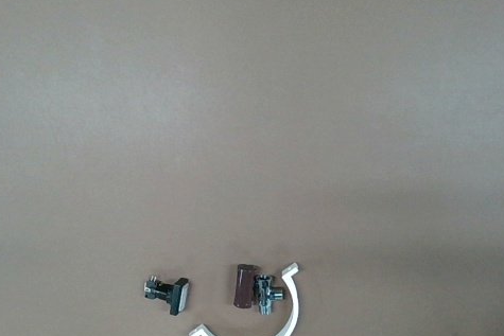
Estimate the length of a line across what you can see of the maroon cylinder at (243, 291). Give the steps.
Actual size ≈ 6.5 cm
Edges: (241, 308), (248, 265)
Apparent size = √((248 - 241)² + (308 - 265)²) = 44 px
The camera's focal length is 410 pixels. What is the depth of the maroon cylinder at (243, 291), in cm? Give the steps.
Depth = focal length × actual size / apparent size = 410 × 6.5 / 44 = 60.6 cm
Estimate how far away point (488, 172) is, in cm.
57.8
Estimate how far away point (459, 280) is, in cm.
61.1
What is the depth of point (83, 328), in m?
0.659
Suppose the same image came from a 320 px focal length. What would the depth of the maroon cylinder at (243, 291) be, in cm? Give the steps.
Depth = focal length × actual size / apparent size = 320 × 6.5 / 44 = 47.3 cm
